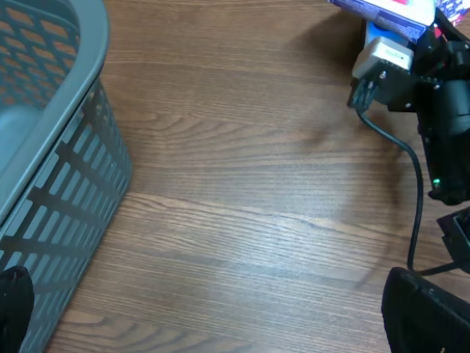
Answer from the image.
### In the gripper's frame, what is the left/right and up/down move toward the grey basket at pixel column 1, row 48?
8.3 inches to the left, 1.2 inches up.

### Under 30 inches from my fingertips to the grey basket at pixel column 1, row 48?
Yes.

